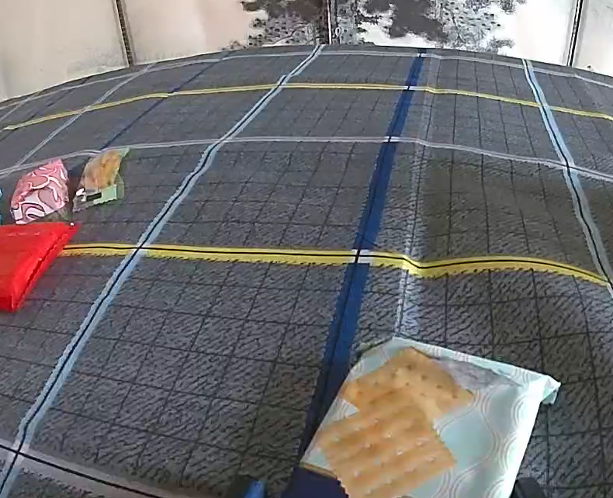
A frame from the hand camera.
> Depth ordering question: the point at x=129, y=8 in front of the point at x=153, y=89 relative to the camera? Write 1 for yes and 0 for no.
0
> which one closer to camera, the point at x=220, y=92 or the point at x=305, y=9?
point at x=220, y=92
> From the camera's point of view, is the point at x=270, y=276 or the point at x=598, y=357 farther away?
point at x=270, y=276
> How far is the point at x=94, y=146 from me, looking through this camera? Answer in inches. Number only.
13.3
